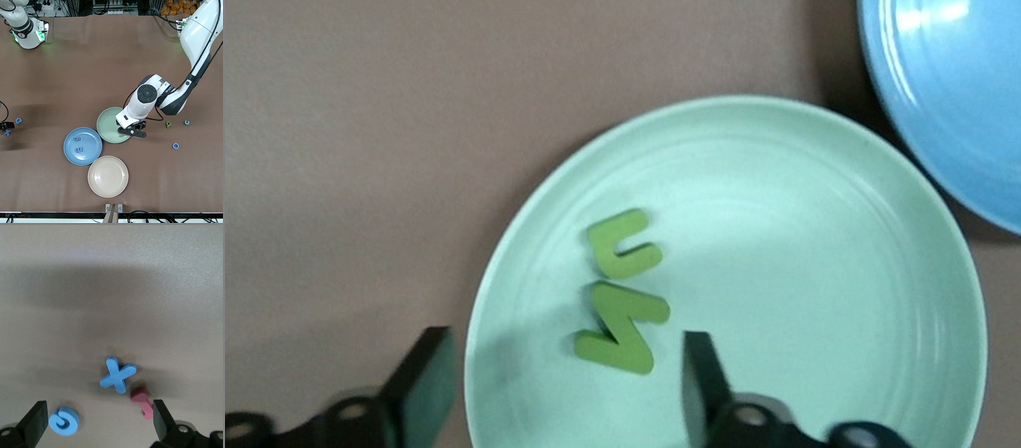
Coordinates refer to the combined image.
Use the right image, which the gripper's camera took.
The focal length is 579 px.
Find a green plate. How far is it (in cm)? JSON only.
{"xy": [822, 283], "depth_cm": 22.8}
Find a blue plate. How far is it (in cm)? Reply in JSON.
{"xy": [971, 88], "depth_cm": 23.2}
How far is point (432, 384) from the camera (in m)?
0.142
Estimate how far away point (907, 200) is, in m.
0.210
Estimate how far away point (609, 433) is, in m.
0.222
